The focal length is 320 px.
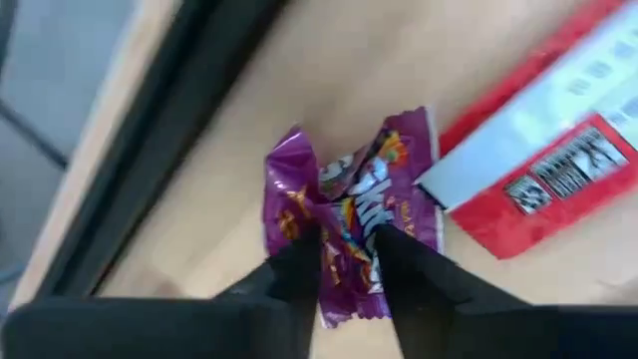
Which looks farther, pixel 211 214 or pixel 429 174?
pixel 211 214

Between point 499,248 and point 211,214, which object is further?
point 211,214

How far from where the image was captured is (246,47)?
0.11 metres

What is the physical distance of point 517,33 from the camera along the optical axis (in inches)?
3.46

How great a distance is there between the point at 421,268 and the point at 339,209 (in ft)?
0.09

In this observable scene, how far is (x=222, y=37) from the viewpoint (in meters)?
0.10

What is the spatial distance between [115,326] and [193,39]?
0.09 metres

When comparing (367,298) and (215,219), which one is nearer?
(367,298)

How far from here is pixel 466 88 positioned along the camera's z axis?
0.10 metres

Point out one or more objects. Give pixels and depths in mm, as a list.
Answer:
- purple candy packet (348, 203): 90 mm

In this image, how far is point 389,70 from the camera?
3.94 inches

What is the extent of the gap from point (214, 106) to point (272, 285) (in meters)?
0.08

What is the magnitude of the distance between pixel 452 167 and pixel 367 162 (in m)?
0.03

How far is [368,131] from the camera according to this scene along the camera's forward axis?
0.357 ft

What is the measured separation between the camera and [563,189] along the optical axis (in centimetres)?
9.0

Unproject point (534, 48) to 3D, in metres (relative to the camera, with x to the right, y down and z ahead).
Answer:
(0.059, -0.037, 0.088)

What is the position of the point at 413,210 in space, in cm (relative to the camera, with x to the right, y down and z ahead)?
(2.7, 0.9, 9.6)

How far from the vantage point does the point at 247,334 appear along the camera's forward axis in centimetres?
3.7
